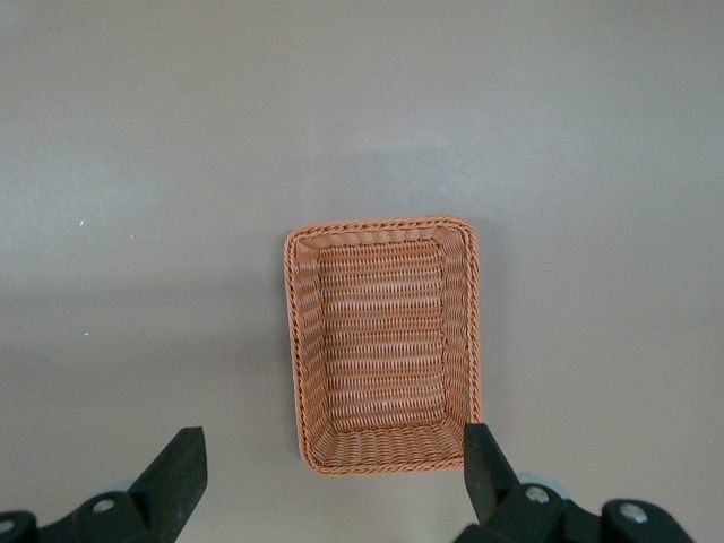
- point (455, 488) camera range (mm): 642
- point (325, 507) z distance from camera (mm): 652
- viewer distance to point (442, 325) (mm): 613
- depth diff point (117, 463) - point (475, 270) (mm): 106
- point (67, 178) range from camera (mm): 596
- camera-to-point (115, 290) distance (mm): 615
